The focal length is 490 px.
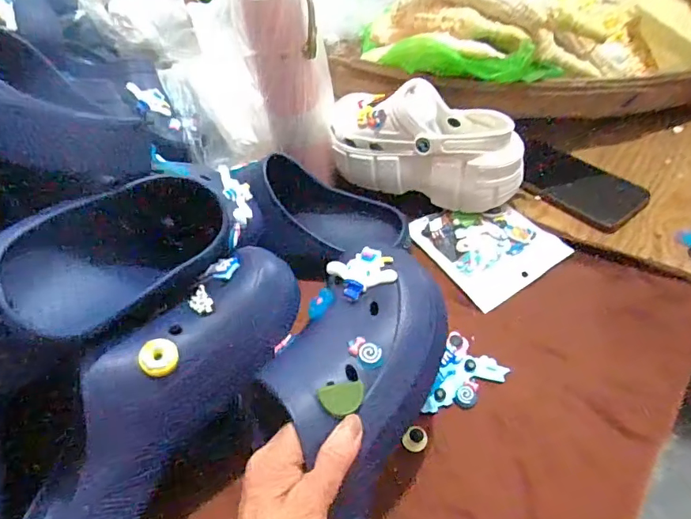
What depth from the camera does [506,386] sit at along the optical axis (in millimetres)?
434

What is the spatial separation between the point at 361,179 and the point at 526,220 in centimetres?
19.8

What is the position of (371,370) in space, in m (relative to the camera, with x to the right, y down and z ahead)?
(0.017, 0.073, 0.323)

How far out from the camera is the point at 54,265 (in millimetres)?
320

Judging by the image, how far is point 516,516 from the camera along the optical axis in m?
0.370

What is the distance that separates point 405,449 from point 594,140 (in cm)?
45.2

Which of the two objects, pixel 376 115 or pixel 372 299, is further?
pixel 376 115

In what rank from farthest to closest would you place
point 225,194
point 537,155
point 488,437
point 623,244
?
point 537,155 → point 623,244 → point 225,194 → point 488,437

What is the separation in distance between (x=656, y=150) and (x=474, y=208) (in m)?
0.248

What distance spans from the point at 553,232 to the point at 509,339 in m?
0.134

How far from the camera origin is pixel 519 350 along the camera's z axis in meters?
0.457

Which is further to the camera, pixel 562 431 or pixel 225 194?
pixel 225 194

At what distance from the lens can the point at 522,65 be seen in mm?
535

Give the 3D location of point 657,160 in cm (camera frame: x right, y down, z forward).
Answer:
(36.6, -11.6, 57.8)

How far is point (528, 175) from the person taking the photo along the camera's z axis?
0.591m

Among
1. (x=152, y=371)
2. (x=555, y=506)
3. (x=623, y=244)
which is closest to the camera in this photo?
(x=152, y=371)

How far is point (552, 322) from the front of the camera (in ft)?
1.543

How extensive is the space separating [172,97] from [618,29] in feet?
2.004

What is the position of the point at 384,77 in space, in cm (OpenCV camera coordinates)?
(4.8, -22.1, 59.9)

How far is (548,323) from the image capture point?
47.0 cm

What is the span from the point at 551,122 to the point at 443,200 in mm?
176

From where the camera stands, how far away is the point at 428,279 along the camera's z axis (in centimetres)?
36.5

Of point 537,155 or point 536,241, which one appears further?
point 537,155
